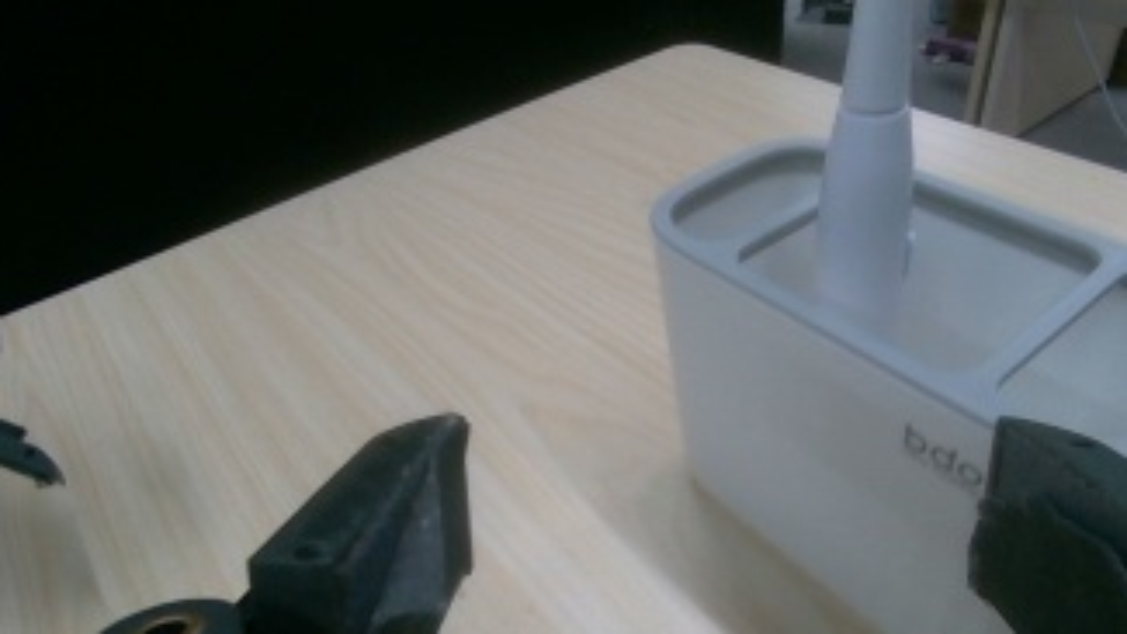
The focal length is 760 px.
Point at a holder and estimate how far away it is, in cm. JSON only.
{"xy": [889, 424], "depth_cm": 17.5}
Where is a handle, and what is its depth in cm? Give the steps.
Location: (872, 150)
Endpoints: (828, 158), (911, 163)
Size in the image = √((911 − 828)² + (163 − 158)²) = 83 px
Real size ≈ 2.0 cm
Distance = focal length × real size / size in the image = 760 × 2.0 / 83 = 18.3 cm
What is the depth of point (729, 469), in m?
0.258
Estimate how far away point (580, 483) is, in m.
0.297
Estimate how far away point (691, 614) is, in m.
0.253
